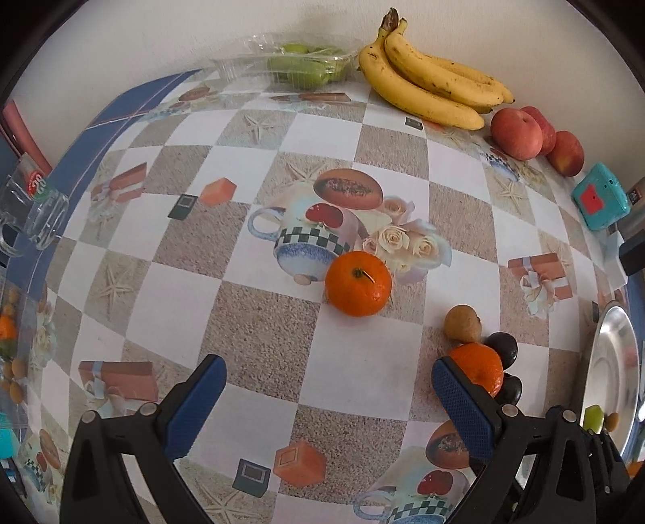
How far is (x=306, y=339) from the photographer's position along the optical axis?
14.6cm

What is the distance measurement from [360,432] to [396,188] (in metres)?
0.180

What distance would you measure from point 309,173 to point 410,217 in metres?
0.088

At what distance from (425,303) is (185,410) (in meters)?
0.149

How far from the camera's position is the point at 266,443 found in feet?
0.399

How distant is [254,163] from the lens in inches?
7.46

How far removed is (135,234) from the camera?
16.4cm

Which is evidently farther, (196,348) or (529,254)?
(529,254)

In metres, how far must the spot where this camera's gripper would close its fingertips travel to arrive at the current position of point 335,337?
0.017

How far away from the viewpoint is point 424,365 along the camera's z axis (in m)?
0.143

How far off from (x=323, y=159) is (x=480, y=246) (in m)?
0.150

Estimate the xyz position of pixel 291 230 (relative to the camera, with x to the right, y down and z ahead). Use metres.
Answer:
(-0.025, -0.037, 0.169)

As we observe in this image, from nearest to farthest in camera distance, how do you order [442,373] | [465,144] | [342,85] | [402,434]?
[442,373], [402,434], [465,144], [342,85]

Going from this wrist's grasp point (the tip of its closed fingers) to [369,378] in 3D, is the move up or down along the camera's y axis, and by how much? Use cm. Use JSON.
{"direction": "down", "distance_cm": 2.2}

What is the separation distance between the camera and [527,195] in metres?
0.202

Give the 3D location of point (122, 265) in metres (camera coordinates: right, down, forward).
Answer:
(-0.170, -0.016, 0.154)

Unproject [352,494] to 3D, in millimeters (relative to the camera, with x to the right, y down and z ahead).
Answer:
(16, 129, 111)

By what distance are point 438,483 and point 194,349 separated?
0.185 meters

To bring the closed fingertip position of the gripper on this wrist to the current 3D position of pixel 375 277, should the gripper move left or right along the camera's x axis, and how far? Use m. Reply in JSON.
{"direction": "right", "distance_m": 0.026}

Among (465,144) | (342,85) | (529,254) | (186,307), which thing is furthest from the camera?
(342,85)

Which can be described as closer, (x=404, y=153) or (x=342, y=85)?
(x=404, y=153)

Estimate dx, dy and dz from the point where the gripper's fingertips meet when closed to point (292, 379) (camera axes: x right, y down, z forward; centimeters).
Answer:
(-2.0, 2.1, 0.6)

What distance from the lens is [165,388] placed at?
0.418ft

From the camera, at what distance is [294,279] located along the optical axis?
0.518 feet

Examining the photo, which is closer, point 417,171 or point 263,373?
point 263,373

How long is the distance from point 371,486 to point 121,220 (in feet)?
0.962

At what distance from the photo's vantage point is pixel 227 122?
0.679ft
